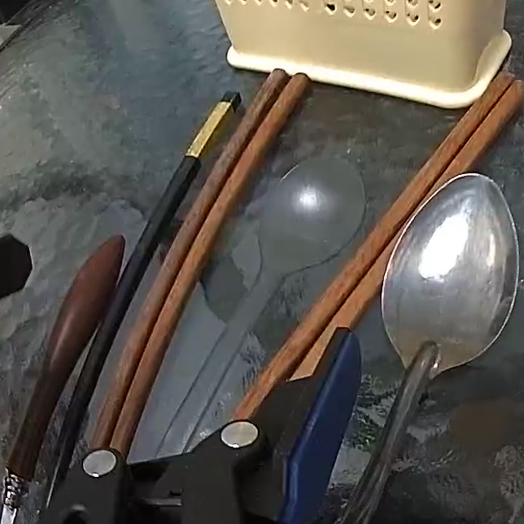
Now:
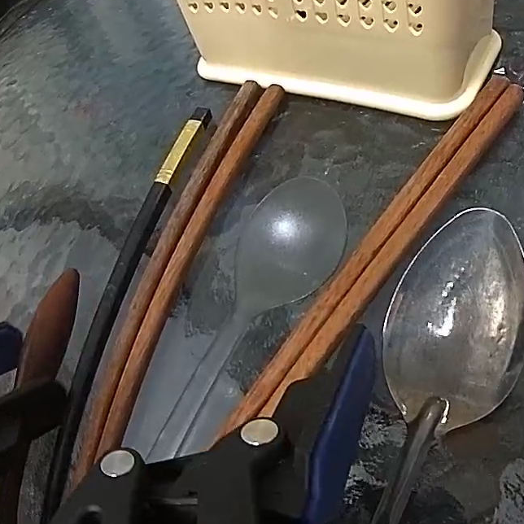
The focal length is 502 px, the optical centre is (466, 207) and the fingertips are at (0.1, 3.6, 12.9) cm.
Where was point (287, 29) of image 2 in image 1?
[316, 21]
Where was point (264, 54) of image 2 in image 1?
[293, 44]
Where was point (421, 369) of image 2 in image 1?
[418, 315]
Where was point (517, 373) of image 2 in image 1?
[506, 317]
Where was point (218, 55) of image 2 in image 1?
[248, 45]
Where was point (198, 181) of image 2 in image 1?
[230, 155]
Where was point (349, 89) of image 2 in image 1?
[371, 78]
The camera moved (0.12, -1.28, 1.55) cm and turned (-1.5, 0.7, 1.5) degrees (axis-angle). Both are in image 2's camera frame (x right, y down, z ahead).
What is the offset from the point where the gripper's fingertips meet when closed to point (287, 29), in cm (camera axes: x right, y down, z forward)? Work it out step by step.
In image 1: (316, 21)
Lens distortion: significant, but it mostly cancels in the depth
Corrected for the turn = (316, 21) rotated by (1.5, -0.7, -1.5) degrees = (303, 9)
Disparity in y = 9 - 29 = -20 px
Pixels from centre = 9 - 207 = -198 px
Depth = (focal length * move down - pixels from centre * move ahead) / disparity = (502 * (-1.28) - (-198) * 1.55) / (-20) = (-642.56 - (-306.9)) / (-20) = -335.66 / (-20) = 16.8 cm
Right of the camera ≈ -6.6 cm
Down from the camera ≈ -6.5 cm
Offset = (right, down, depth) - fingertips = (-6.6, -6.5, 16.8) - (0.1, 3.6, 12.9) = (-6.7, -10.1, 3.9) cm
Is that point where the fingertips would close? no
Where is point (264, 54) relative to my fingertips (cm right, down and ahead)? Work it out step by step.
In image 1: (293, 44)
Lens distortion: significant, but it mostly cancels in the depth
Corrected for the turn = (293, 44) rotated by (1.5, -0.7, -1.5) degrees = (280, 33)
Disparity in y = 33 - 54 = -21 px
Pixels from centre = 33 - 207 = -174 px
Depth = (focal length * move down - pixels from centre * move ahead) / disparity = (502 * (-1.28) - (-174) * 1.55) / (-21) = (-642.56 - (-269.7)) / (-21) = -372.86 / (-21) = 17.8 cm
Right of the camera ≈ -7.9 cm
Down from the camera ≈ -5.9 cm
Offset = (right, down, depth) - fingertips = (-7.9, -5.9, 17.8) - (0.1, 3.6, 12.9) = (-8.0, -9.5, 4.9) cm
Is that point where the fingertips would close? no
